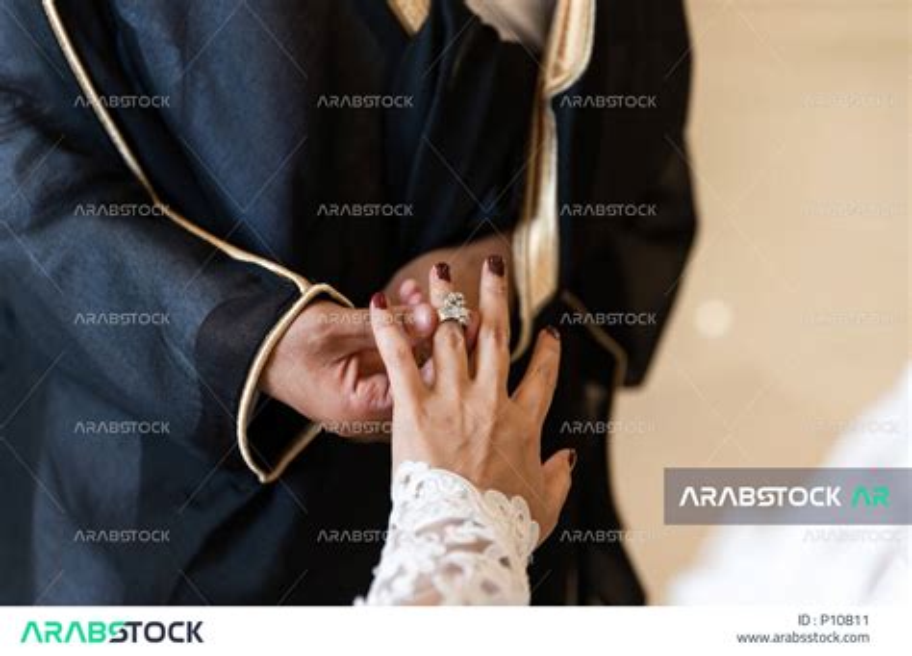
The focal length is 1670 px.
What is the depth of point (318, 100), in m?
1.073
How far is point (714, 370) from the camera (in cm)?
127.9
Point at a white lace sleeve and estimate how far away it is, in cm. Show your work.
Location: (453, 543)
Edges: (387, 535), (532, 551)
Apparent size = √((532 - 387)² + (551 - 535)²) = 146 px
True size ≈ 8.5 cm
Distance from the camera = focal length · true size / apparent size = 1670 · 8.5 / 146 = 97.2 cm
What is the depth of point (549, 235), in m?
1.132
